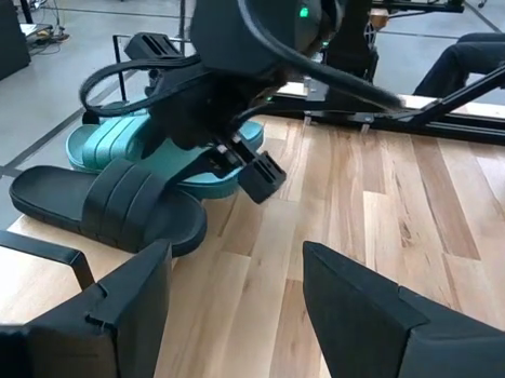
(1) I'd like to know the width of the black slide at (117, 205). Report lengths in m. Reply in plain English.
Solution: The physical width of the black slide at (117, 205) comes out to 0.095 meters.
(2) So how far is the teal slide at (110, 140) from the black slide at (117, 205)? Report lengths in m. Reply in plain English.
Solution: Measured point to point, the teal slide at (110, 140) and the black slide at (117, 205) are 0.131 meters apart.
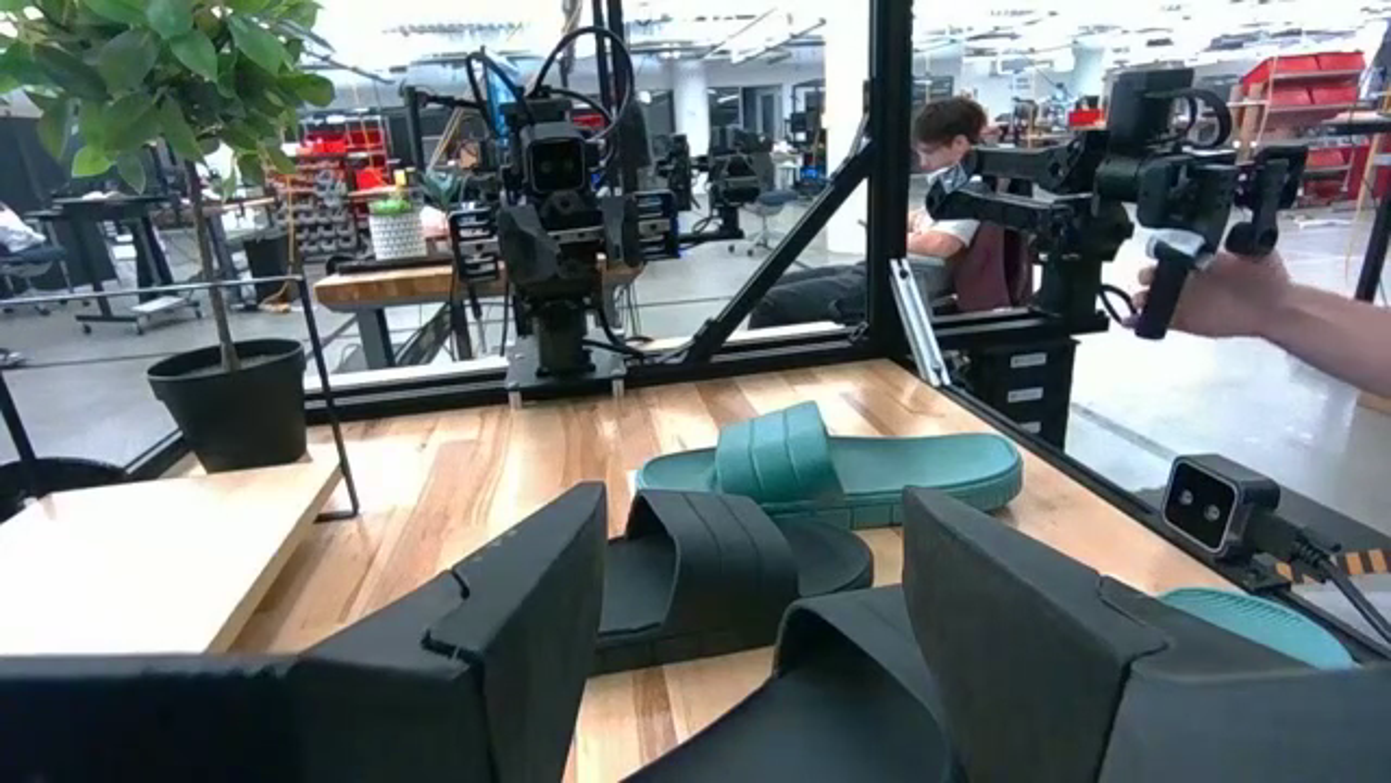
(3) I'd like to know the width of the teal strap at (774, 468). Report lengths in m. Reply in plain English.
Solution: The physical width of the teal strap at (774, 468) comes out to 0.078 meters.
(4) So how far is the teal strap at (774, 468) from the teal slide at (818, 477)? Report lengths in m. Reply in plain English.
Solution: Measured point to point, the teal strap at (774, 468) and the teal slide at (818, 477) are 0.029 meters apart.
